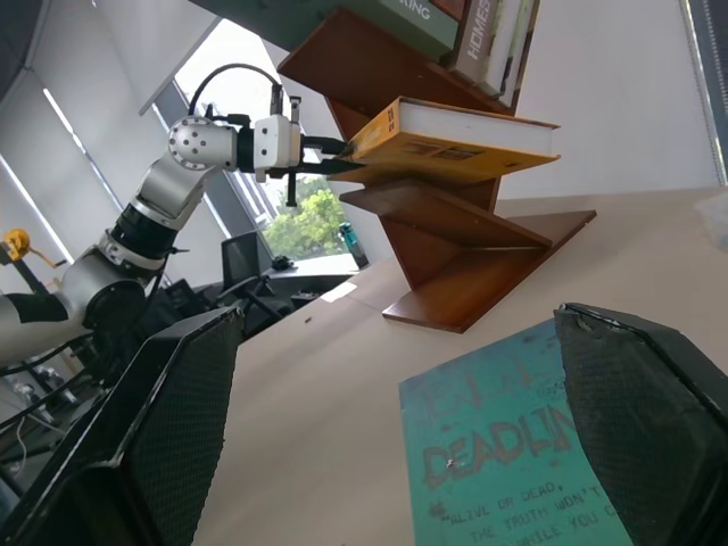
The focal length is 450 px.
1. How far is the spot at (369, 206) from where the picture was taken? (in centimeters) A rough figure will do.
59cm
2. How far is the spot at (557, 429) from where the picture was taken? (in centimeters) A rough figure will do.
30cm
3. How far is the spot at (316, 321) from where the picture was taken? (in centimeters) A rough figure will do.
76cm
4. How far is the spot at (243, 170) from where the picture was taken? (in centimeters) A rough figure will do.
48cm
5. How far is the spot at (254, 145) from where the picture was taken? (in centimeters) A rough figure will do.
47cm
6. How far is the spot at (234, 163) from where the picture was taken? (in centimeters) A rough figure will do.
47cm
